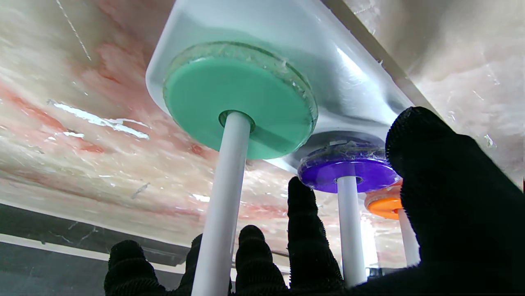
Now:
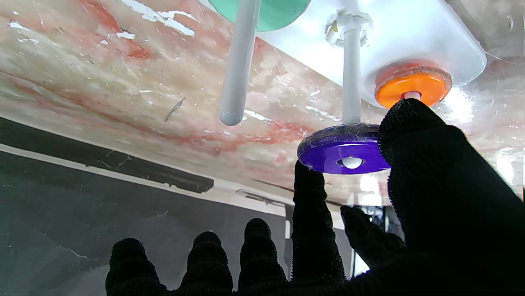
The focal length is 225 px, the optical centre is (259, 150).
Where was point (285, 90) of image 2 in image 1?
[256, 182]
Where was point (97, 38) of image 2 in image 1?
[43, 135]
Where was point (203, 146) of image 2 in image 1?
[177, 218]
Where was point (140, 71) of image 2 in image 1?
[96, 161]
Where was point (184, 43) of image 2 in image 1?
[139, 143]
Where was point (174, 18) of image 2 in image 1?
[123, 124]
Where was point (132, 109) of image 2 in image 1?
[94, 188]
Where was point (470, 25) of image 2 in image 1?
hidden
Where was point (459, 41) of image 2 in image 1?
hidden
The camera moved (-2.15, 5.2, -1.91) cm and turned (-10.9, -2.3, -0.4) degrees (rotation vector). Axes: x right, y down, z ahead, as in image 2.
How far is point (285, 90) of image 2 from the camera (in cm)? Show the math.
In image 1: (256, 182)
Lens distortion: small
Without the rotation = (256, 182) rotated by (10.9, 2.3, 0.4) degrees = (265, 139)
Parallax in y = 139 - 90 = 49 px
Pixels from centre = 139 - 150 = -11 px
Depth = (focal length * move down - pixels from centre * move ahead) / parallax = (225 * 5.2 - (-11) * (-1.91)) / 49 = (1170 - 21.01) / 49 = 1148.99 / 49 = 23.4 cm
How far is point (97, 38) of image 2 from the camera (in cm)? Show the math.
In image 1: (43, 135)
Lens distortion: small
Without the rotation = (43, 135) rotated by (10.9, 2.3, 0.4) degrees = (54, 91)
Parallax in y = 91 - 38 = 53 px
Pixels from centre = 91 - 150 = -59 px
Depth = (focal length * move down - pixels from centre * move ahead) / parallax = (225 * 5.2 - (-59) * (-1.91)) / 53 = (1170 - 112.69) / 53 = 1057.31 / 53 = 19.9 cm
